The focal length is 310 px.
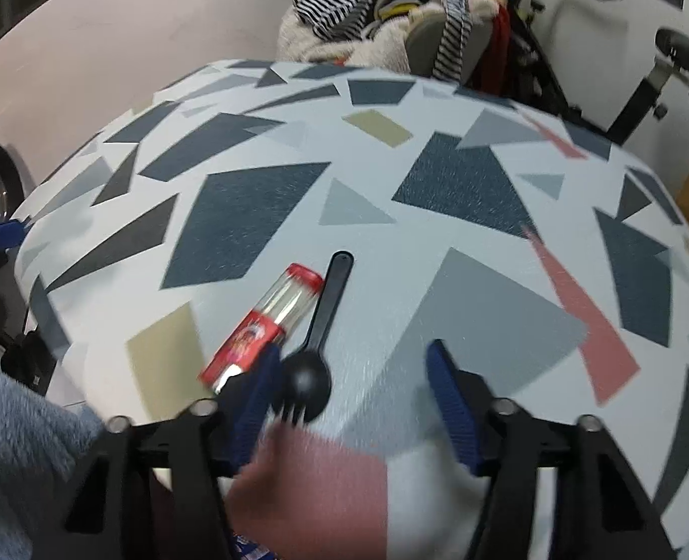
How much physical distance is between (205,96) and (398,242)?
1.403ft

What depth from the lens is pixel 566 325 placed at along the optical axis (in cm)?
15.2

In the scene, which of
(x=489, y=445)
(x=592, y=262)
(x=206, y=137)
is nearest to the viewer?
(x=489, y=445)

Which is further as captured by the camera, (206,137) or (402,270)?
(206,137)

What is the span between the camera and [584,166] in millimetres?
272

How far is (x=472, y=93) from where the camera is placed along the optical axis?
394mm

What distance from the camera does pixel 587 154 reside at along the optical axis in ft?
0.968

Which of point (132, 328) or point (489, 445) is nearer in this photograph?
point (489, 445)

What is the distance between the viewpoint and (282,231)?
8.00 inches

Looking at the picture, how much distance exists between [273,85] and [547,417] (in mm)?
513

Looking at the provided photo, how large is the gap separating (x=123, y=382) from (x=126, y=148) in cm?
33.3

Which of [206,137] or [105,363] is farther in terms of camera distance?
[206,137]

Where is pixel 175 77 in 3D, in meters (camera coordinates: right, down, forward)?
(-0.616, -0.721, 0.812)

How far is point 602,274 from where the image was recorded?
0.173m

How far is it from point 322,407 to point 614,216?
315 mm

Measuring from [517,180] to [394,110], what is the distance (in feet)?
0.570

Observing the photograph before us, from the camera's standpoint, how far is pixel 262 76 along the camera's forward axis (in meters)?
0.443

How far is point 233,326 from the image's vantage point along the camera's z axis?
16.1 centimetres

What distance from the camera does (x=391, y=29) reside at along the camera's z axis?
19.30 inches

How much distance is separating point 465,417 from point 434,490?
6.1 cm

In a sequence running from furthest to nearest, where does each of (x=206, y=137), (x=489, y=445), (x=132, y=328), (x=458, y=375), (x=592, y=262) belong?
(x=206, y=137), (x=592, y=262), (x=132, y=328), (x=458, y=375), (x=489, y=445)

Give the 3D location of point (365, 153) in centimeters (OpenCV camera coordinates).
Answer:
(1.8, -11.4, 26.4)

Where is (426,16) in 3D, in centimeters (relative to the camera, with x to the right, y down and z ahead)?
(16.7, -55.2, 45.5)
